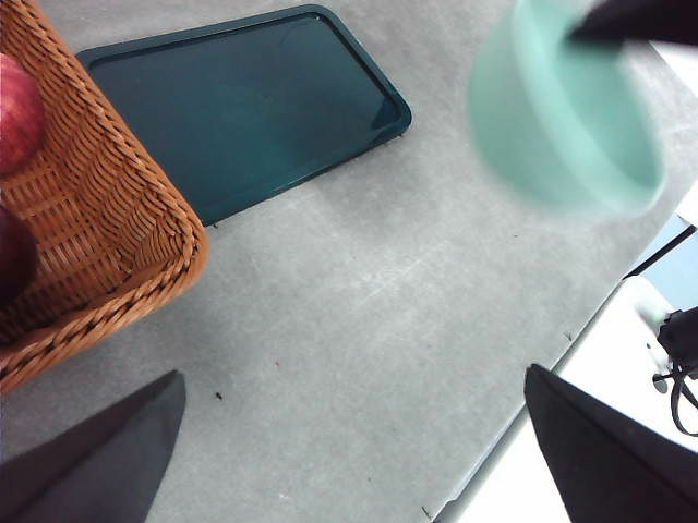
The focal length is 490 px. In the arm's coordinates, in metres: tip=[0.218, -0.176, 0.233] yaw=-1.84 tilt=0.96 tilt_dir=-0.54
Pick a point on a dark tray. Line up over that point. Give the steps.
Dark tray: at (251, 102)
Going straight down, the gripper lands at: (231, 492)
Error right in the image ≈ -0.024 m (as if seen from straight overhead; perspective puts the point's pixel right of the landing spot)
Error up in the image ≈ 0.298 m
Image right, in the arm's axes = (cos(yaw), sin(yaw)) = (cos(-1.84), sin(-1.84)) = (-0.266, -0.964)
Image up, in the arm's axes = (-sin(yaw), cos(yaw)) = (0.964, -0.266)
Move = error right * image right + error up * image up = -0.024 * (-0.266, -0.964) + 0.298 * (0.964, -0.266) = (0.294, -0.056) m
Goal = tip + move = (0.218, -0.176) + (0.294, -0.056) = (0.512, -0.232) m
Length of the move = sqrt(0.294^2 + (-0.056)^2) = 0.299 m
Lined up already (within 0.02 m)? 0.299 >= 0.02, so no
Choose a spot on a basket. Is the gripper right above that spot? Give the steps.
Basket: at (98, 250)
Going straight down, the gripper lands at: (231, 492)
Error right in the image ≈ -0.102 m
Error up in the image ≈ 0.133 m
Image right, in the arm's axes = (cos(yaw), sin(yaw)) = (cos(-1.84), sin(-1.84)) = (-0.266, -0.964)
Image up, in the arm's axes = (-sin(yaw), cos(yaw)) = (0.964, -0.266)
Move = error right * image right + error up * image up = -0.102 * (-0.266, -0.964) + 0.133 * (0.964, -0.266) = (0.155, 0.063) m
Goal = tip + move = (0.218, -0.176) + (0.155, 0.063) = (0.373, -0.113) m
Length of the move = sqrt(0.155^2 + 0.063^2) = 0.167 m
Lined up (within 0.02 m)? 0.167 >= 0.02, so no
